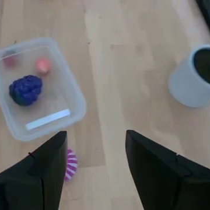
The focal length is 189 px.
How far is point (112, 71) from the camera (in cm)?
38.8
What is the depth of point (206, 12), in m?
0.463
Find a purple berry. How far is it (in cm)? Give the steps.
Position in the image: (25, 89)
Opposite edges: (14, 101), (38, 77)
Apparent size = sqrt((38 - 14)**2 + (101 - 77)**2) = 34 px
True size ~ 5.9 cm
Distance = focal length * true size / apparent size = 189 * 5.9 / 34 = 32.8 cm
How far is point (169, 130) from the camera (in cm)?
34.6
